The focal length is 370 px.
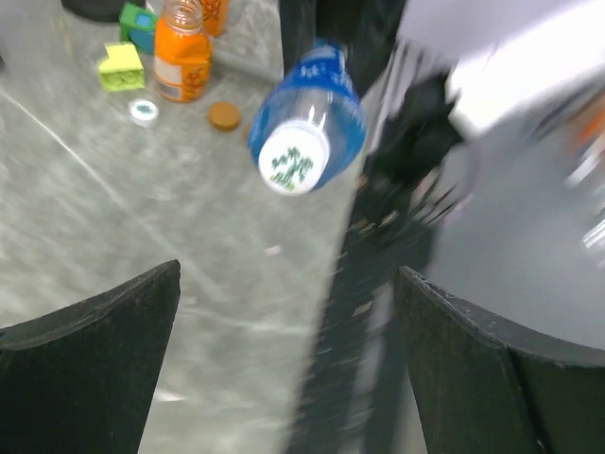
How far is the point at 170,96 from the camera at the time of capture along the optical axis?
0.45 metres

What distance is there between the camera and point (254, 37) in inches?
21.76

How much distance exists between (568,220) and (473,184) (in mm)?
189

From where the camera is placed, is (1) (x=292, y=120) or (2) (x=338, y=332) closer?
(1) (x=292, y=120)

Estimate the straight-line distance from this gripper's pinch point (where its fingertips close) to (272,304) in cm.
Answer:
25.4

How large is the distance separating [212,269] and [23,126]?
251 mm

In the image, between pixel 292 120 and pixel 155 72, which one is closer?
pixel 292 120

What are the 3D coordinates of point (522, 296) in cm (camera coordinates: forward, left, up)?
(50.6, -30.5, -9.3)

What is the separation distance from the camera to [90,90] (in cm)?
42.9

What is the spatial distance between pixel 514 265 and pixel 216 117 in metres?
0.46

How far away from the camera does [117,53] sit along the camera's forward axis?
0.42 metres

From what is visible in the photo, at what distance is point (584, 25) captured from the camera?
0.30 meters

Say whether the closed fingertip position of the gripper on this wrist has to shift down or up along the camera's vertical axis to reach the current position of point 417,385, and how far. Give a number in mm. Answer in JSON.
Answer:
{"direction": "down", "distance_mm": 32}

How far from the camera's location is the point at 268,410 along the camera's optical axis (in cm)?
35.1

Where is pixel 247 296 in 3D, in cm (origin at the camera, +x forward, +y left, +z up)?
(38.8, 5.7, -7.0)

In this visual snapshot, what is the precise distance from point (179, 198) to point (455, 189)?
390 millimetres

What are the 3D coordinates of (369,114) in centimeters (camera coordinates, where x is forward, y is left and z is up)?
(56.1, -10.3, 17.4)

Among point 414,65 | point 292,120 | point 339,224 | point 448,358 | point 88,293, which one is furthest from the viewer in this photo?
point 414,65

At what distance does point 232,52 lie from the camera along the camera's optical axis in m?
0.53

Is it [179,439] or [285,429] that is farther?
[285,429]

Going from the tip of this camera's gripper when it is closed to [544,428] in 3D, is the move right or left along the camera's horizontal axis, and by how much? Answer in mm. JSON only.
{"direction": "right", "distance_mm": 46}

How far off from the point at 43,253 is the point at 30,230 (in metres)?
0.03

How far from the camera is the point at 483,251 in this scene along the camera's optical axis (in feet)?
1.70

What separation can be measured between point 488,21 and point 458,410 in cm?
68.5

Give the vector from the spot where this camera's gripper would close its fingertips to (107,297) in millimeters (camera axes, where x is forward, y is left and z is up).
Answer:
(-46, 49, -1)

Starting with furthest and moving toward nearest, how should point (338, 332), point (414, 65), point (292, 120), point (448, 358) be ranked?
point (414, 65) > point (338, 332) > point (292, 120) > point (448, 358)

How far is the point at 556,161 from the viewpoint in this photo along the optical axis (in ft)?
2.16
